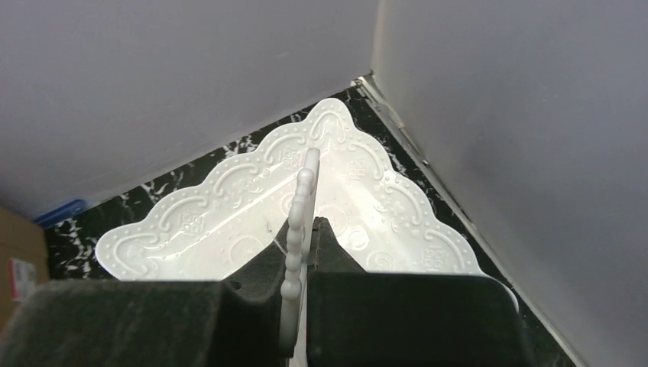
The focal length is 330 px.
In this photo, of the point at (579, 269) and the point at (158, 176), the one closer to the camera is the point at (579, 269).
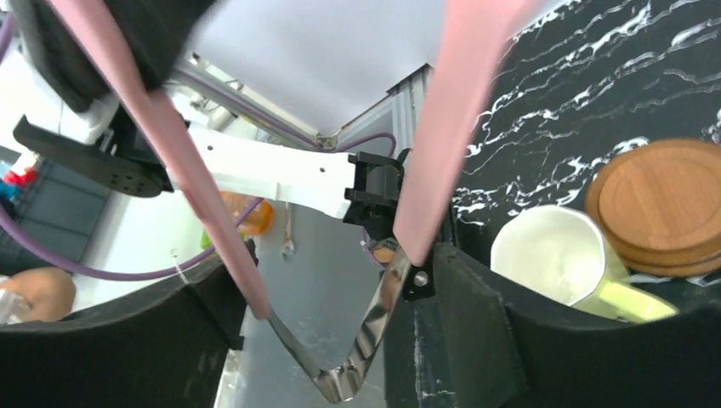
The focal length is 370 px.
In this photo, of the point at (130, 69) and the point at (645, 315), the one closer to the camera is the point at (130, 69).
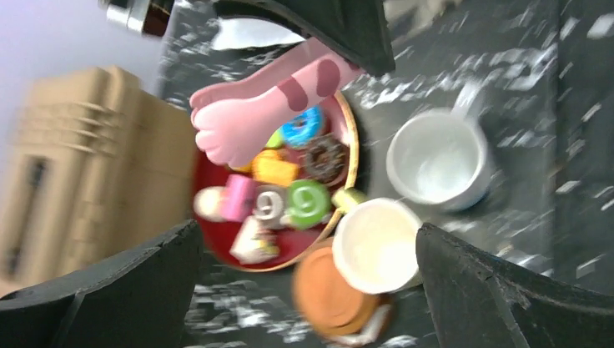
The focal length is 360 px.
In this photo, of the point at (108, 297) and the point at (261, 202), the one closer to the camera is the point at (108, 297).
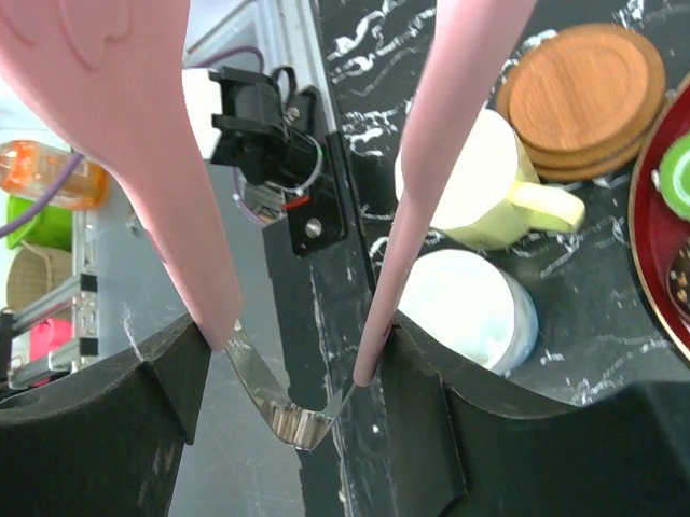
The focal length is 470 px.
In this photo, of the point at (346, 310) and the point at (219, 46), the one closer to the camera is the point at (346, 310).
